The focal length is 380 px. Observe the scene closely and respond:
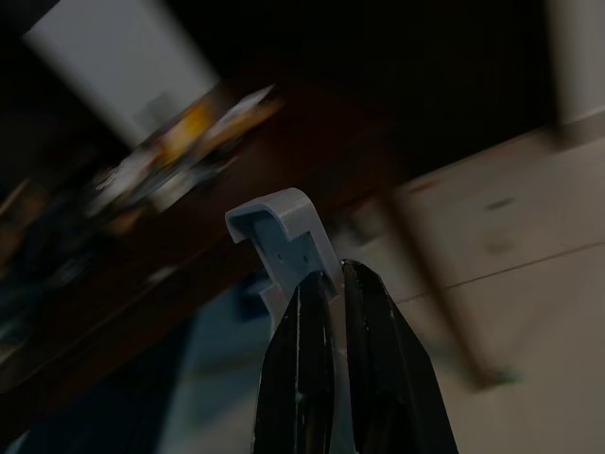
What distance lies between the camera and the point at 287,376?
2.79 inches

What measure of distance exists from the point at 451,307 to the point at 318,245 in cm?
63.3

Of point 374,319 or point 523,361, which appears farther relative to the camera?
point 523,361

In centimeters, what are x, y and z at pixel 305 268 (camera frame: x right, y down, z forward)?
(0.1, 1.4, 11.3)

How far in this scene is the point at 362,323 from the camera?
0.258 feet

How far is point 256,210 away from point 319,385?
5.8cm

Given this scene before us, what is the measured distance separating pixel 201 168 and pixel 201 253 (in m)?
0.22

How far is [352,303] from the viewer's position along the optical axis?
86mm

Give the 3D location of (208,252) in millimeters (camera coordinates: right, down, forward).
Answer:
(-105, 35, 428)

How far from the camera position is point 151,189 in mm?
673

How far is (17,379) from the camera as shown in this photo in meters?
0.46

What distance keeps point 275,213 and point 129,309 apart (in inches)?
16.04

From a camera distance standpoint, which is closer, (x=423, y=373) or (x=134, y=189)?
(x=423, y=373)

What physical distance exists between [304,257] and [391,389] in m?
0.05

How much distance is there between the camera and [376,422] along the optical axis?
6.5 cm

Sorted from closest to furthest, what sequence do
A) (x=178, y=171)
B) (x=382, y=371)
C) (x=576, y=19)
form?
(x=382, y=371) < (x=178, y=171) < (x=576, y=19)

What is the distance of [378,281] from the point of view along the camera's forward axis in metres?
0.09

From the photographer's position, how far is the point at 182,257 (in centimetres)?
43.5

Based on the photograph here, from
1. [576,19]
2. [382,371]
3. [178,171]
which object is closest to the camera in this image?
[382,371]

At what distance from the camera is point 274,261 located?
13.4 centimetres

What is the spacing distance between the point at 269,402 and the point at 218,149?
0.59 m

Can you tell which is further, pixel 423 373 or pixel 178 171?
pixel 178 171

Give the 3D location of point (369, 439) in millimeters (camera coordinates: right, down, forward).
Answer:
(12, 38, 66)
